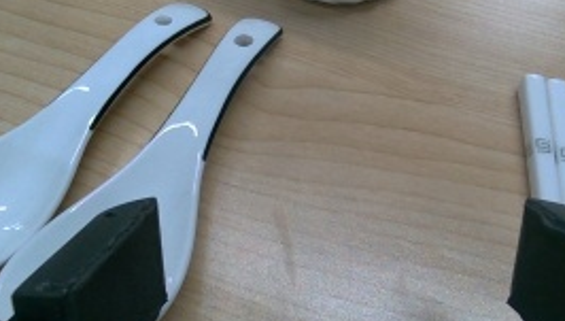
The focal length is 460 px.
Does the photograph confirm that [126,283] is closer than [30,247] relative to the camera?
Yes

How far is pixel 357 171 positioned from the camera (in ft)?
0.482

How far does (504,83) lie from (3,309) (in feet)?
0.546

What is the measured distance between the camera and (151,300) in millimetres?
87

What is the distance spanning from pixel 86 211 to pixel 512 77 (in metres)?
0.150

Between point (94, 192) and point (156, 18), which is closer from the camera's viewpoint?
point (94, 192)

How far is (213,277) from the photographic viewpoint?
129 mm

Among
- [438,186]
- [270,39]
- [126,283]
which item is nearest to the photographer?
[126,283]

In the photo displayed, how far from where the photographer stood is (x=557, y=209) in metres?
0.083

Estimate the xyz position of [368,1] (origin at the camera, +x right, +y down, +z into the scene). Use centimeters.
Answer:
(3.5, -6.4, 19.0)

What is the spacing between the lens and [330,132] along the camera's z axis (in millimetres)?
155

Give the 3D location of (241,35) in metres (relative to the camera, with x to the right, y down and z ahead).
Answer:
(-0.014, -0.044, 0.167)

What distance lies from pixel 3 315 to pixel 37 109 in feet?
0.287

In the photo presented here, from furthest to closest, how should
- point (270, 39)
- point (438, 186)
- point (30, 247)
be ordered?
point (270, 39) > point (438, 186) > point (30, 247)

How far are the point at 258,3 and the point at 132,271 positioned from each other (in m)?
0.139

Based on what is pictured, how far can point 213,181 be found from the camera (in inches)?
5.74

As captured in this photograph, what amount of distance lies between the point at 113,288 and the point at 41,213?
0.222ft

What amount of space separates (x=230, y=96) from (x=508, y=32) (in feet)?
0.366

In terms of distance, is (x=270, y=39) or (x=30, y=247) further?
(x=270, y=39)

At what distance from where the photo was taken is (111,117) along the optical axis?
0.527ft

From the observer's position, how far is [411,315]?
0.121 m

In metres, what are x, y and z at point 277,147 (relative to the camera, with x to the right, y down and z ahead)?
(-0.002, -0.004, 0.152)

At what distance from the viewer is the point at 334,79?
6.60 inches
